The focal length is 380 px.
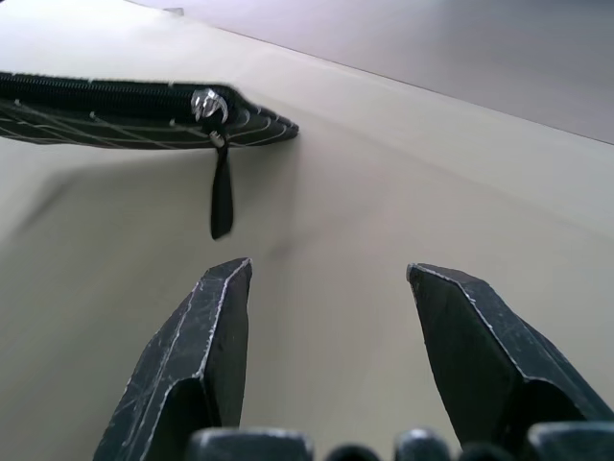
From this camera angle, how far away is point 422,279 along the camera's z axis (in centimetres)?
9.0

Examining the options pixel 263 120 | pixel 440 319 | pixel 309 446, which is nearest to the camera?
pixel 309 446

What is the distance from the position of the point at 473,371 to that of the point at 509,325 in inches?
0.42

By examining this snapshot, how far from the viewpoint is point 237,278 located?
0.080 meters

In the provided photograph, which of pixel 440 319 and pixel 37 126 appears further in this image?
pixel 37 126

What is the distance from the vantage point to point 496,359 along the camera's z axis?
0.061m

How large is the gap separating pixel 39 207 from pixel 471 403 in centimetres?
28.3

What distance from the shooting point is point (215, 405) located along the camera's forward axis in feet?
0.196

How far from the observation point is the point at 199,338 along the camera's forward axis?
62mm

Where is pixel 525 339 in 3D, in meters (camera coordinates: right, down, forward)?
(0.037, 0.018, 0.062)

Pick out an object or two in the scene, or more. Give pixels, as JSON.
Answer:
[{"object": "silver zipper slider", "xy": [206, 105]}]

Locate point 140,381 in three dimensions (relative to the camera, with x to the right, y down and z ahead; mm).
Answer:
(-24, 23, 57)

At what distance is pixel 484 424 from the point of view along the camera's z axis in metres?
0.064

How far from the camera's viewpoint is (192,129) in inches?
6.37

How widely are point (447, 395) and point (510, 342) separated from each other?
0.021 m

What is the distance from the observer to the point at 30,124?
19.7 cm

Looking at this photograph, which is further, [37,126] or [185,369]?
[37,126]
